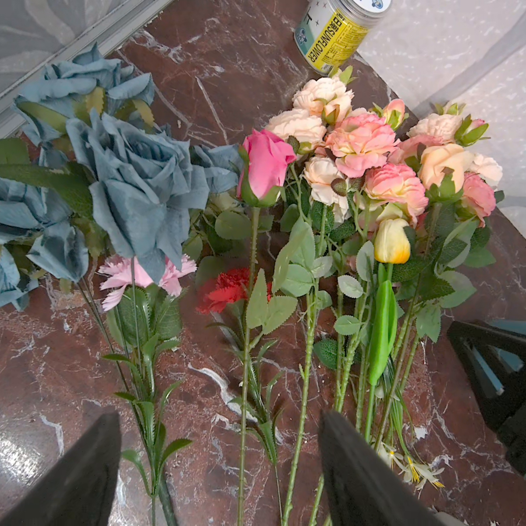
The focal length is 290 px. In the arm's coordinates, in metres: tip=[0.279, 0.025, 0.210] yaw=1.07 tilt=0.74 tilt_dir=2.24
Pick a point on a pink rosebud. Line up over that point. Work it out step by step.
Pink rosebud: at (477, 200)
Where the gripper would land: (149, 360)
Offset right in the picture ≈ 0.360 m
Offset up in the picture ≈ 0.163 m
Picture right, in the arm's axes = (cos(yaw), sin(yaw)) = (cos(1.07), sin(1.07)) = (0.480, 0.877)
Picture up, in the arm's axes = (-sin(yaw), cos(yaw)) = (-0.877, 0.480)
Move = offset right * picture right + offset up * picture up = 0.360 * (0.480, 0.877) + 0.163 * (-0.877, 0.480) = (0.030, 0.394) m
Goal = tip + move = (0.279, 0.025) + (0.030, 0.394) = (0.309, 0.419) m
Length of the move = sqrt(0.030^2 + 0.394^2) = 0.395 m
Lined up before moving (within 0.02 m)? 0.395 >= 0.02, so no
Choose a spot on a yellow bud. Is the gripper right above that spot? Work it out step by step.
Yellow bud: at (392, 250)
Where the gripper would land: (149, 360)
Offset right in the picture ≈ 0.225 m
Offset up in the picture ≈ 0.098 m
Picture right, in the arm's axes = (cos(yaw), sin(yaw)) = (cos(1.07), sin(1.07)) = (0.480, 0.877)
Picture up, in the arm's axes = (-sin(yaw), cos(yaw)) = (-0.877, 0.480)
Move = offset right * picture right + offset up * picture up = 0.225 * (0.480, 0.877) + 0.098 * (-0.877, 0.480) = (0.022, 0.244) m
Goal = tip + move = (0.279, 0.025) + (0.022, 0.244) = (0.301, 0.269) m
Length of the move = sqrt(0.022^2 + 0.244^2) = 0.245 m
Lined up (within 0.02 m)? 0.245 >= 0.02, so no
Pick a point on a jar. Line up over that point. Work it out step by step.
Jar: at (337, 23)
Where the gripper would land: (149, 360)
Offset right in the picture ≈ 0.195 m
Offset up in the picture ≈ 0.358 m
Picture right, in the arm's axes = (cos(yaw), sin(yaw)) = (cos(1.07), sin(1.07)) = (0.480, 0.877)
Picture up, in the arm's axes = (-sin(yaw), cos(yaw)) = (-0.877, 0.480)
Move = offset right * picture right + offset up * picture up = 0.195 * (0.480, 0.877) + 0.358 * (-0.877, 0.480) = (-0.220, 0.343) m
Goal = tip + move = (0.279, 0.025) + (-0.220, 0.343) = (0.059, 0.368) m
Length of the move = sqrt((-0.220)^2 + 0.343^2) = 0.407 m
Lined up before moving (within 0.02 m)? 0.407 >= 0.02, so no
